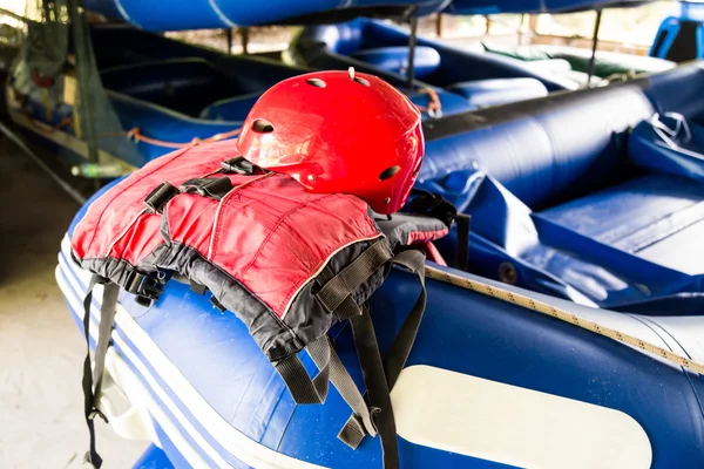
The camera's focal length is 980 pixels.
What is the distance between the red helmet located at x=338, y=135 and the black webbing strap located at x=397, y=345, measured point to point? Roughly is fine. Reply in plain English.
Looks like 0.3 meters.
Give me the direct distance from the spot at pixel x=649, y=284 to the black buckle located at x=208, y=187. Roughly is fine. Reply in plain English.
Somewhere around 1.1 meters.
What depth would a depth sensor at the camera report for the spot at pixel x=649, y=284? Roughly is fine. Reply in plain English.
Maybe 2.1 meters.
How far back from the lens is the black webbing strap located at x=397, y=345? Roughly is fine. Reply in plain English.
About 1.3 meters.
